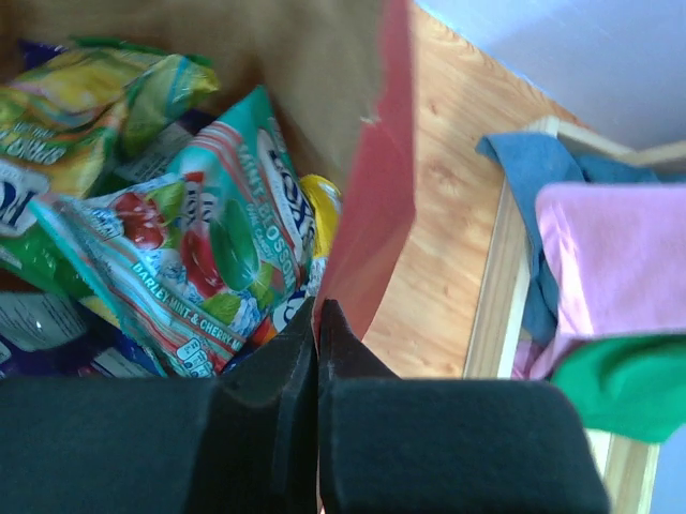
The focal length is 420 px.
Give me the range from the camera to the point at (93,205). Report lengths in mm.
around 170 mm
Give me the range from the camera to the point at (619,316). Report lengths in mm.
around 260 mm
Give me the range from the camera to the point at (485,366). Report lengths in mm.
around 420 mm
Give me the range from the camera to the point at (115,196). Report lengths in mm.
around 175 mm
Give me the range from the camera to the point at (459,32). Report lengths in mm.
around 447 mm
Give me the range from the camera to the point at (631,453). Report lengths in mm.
around 480 mm
